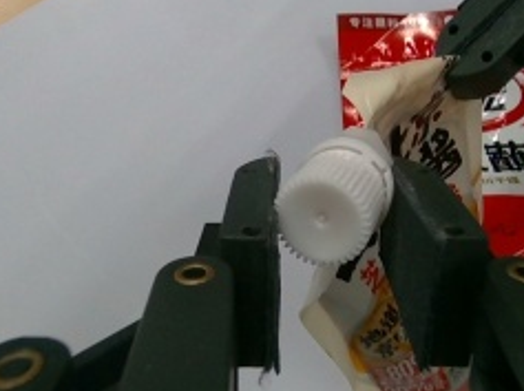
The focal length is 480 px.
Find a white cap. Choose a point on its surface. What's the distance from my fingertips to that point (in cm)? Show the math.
Where the fingertips would meet: at (322, 201), depth: about 11.4 cm
White cap: at (337, 204), depth: about 8.7 cm
Ahead = object depth - fingertip depth = 8.7 - 11.4 = -2.7 cm
Right of the fingertips: about 0.1 cm
Down from the fingertips: about -0.1 cm
Straight-line distance = sqrt(ahead^2 + right^2 + down^2) = sqrt((-2.7)^2 + 0.1^2 + (-0.1)^2) = 2.7 cm
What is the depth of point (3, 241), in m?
0.26
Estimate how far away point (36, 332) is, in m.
0.23
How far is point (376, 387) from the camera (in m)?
0.15
